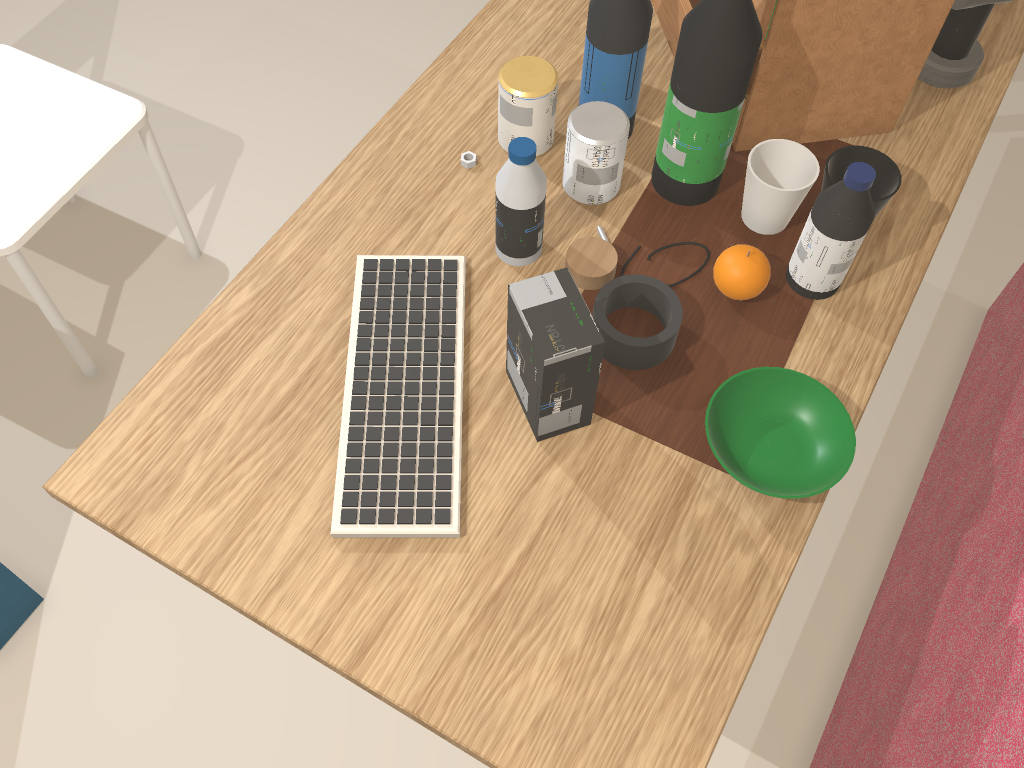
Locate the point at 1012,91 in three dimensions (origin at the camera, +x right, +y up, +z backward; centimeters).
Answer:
(139.1, 81.3, -269.1)

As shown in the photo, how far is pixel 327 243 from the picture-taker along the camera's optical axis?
46.68 inches

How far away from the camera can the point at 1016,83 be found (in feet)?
8.885

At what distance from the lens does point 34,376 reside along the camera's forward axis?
215.2 centimetres

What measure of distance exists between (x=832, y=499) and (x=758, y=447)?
42.63 inches

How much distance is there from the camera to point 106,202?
2419mm

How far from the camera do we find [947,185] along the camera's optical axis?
1255 millimetres

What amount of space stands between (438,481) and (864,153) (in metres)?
0.660

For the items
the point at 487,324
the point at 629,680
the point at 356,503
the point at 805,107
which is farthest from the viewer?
the point at 805,107

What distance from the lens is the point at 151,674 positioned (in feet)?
5.964

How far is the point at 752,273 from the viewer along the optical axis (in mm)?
1103

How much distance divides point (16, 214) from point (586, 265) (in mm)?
1215

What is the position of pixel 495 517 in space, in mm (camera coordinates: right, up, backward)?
(-17, -138, -1001)

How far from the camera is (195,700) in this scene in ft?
5.888

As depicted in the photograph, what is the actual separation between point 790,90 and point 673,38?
0.161m

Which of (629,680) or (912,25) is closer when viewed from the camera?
(629,680)

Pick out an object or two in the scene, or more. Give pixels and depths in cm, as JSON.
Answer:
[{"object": "cylinder", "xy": [591, 262], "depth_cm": 114.5}, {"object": "box", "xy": [553, 353], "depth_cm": 91.2}]

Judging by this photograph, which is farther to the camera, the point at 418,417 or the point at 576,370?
the point at 418,417
